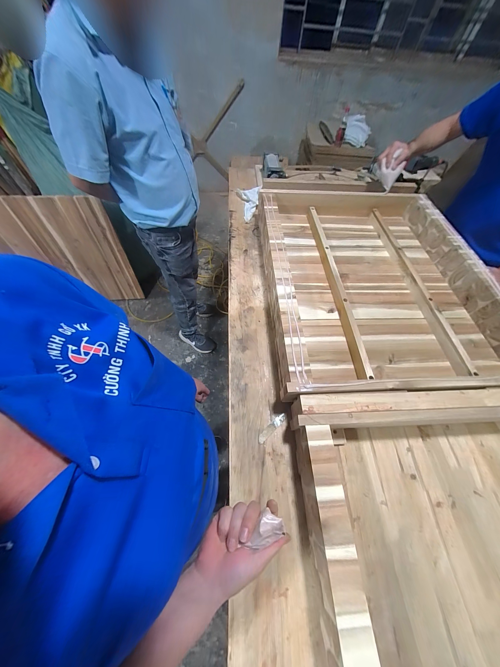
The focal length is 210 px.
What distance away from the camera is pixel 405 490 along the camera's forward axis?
1.541 ft

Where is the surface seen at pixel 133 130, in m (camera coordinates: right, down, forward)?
(-0.315, -0.549, 0.571)

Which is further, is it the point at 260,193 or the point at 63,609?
the point at 260,193

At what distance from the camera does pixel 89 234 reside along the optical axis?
1197 millimetres

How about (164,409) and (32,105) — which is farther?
(32,105)

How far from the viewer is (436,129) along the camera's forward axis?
83.1 centimetres

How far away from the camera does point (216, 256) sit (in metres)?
1.96

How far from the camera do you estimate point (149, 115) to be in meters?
0.58

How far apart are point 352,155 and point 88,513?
244.8cm

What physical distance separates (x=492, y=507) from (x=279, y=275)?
72.2 cm

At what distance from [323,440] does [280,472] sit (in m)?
0.14

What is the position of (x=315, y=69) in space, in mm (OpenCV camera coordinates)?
(536, -2149, 1718)

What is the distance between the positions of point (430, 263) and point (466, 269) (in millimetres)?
141

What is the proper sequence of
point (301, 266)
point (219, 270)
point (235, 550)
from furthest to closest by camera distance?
point (219, 270)
point (301, 266)
point (235, 550)

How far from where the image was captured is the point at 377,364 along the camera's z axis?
1.941ft

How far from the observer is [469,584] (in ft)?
1.31

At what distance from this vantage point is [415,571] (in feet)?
1.33

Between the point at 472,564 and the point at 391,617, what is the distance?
194 millimetres

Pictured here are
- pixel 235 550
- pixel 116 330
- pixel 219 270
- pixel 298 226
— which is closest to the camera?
pixel 116 330

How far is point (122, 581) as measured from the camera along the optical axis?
6.49 inches

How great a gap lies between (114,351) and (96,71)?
68.7 cm

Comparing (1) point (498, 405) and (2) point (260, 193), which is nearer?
(1) point (498, 405)

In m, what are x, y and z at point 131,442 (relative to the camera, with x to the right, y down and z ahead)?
(-0.111, 0.102, 0.199)
